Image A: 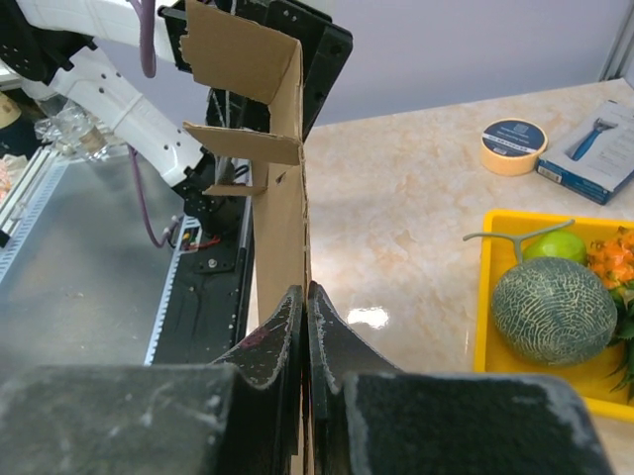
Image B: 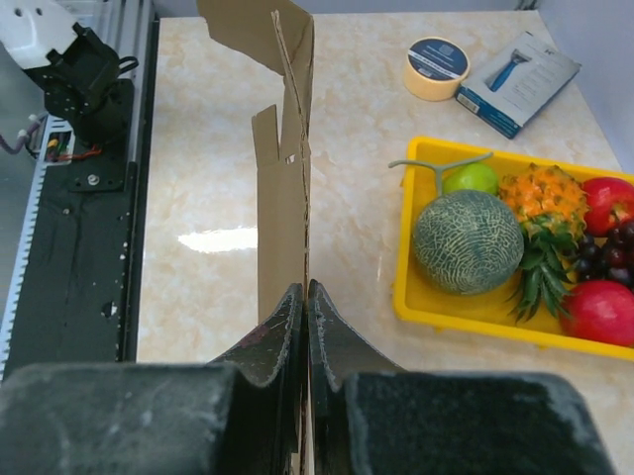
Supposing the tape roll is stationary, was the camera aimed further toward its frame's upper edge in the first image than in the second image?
Yes
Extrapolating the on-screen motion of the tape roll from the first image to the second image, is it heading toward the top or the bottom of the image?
The top
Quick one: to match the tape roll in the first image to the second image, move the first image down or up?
Up
